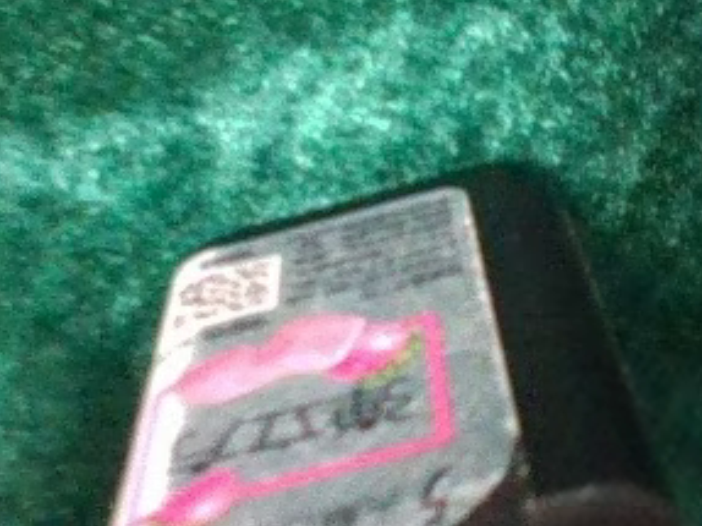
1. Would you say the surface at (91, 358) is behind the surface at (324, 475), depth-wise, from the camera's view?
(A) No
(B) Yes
B
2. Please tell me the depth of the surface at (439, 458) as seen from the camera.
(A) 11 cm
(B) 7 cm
A
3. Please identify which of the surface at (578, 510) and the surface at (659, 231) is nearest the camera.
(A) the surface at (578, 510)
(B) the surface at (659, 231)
A
